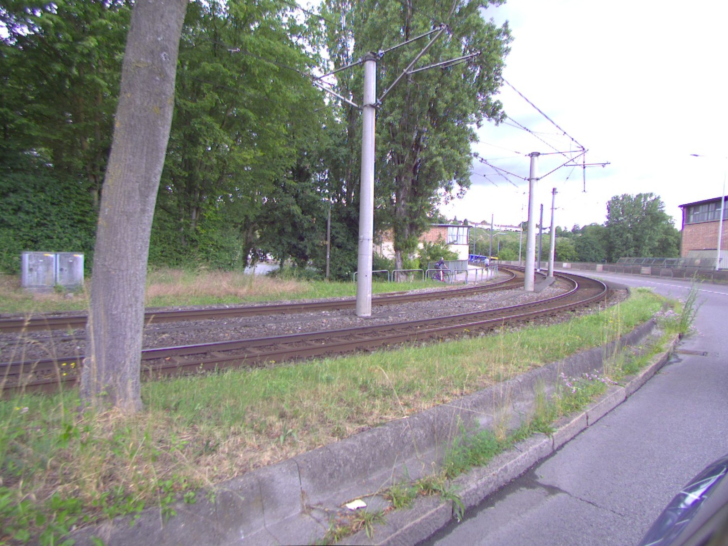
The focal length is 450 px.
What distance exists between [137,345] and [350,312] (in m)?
6.03

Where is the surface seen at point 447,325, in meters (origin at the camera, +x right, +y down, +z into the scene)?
(2.02, 1.23, 11.26)

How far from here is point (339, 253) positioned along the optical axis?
2975 cm

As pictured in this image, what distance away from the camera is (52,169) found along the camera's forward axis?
14.4 meters

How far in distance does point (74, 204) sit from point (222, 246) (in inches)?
235

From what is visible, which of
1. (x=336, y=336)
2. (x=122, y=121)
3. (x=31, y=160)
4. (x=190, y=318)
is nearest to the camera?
(x=122, y=121)

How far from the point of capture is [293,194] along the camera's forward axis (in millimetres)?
29362

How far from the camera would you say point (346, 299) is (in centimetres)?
1590

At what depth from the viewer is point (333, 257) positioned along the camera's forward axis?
97.6 ft

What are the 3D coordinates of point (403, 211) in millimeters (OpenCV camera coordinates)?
(2387, -3697, 28292)

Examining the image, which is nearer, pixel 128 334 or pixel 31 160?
pixel 128 334

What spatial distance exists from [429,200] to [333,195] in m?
7.20

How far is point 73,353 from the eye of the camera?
6.55m

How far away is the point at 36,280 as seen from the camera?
40.3 ft

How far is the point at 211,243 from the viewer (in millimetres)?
18721

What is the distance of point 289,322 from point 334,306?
11.0 feet

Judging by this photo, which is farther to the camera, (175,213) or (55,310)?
(175,213)

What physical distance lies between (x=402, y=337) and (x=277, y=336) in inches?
90.9

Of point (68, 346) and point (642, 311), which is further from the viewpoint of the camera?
point (642, 311)

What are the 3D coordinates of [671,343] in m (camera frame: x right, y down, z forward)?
(5.80, 1.29, 9.02)

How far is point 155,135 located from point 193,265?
53.9 ft

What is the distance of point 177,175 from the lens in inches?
686

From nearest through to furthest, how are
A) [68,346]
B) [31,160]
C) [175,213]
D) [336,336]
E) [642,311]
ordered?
[68,346], [336,336], [642,311], [175,213], [31,160]
